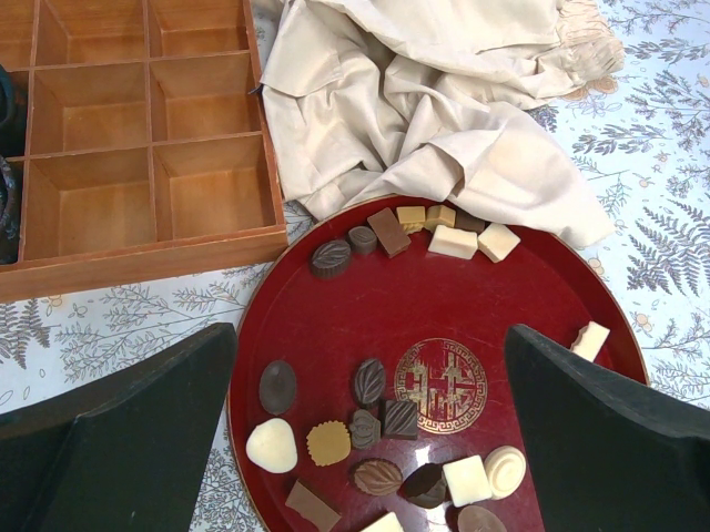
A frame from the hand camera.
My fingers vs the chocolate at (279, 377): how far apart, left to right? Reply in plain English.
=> The lateral move that lines the hand up with the chocolate at (279, 377) is 6.5 cm to the left.
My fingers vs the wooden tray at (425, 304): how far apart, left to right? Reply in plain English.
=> The lateral move that lines the hand up with the wooden tray at (425, 304) is 3.9 cm to the right.
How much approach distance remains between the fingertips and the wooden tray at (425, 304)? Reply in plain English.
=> The approach-axis offset between the TCP and the wooden tray at (425, 304) is 13.9 cm.
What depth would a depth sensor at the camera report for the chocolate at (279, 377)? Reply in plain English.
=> In this image, the depth of the chocolate at (279, 377) is roughly 32.3 cm.
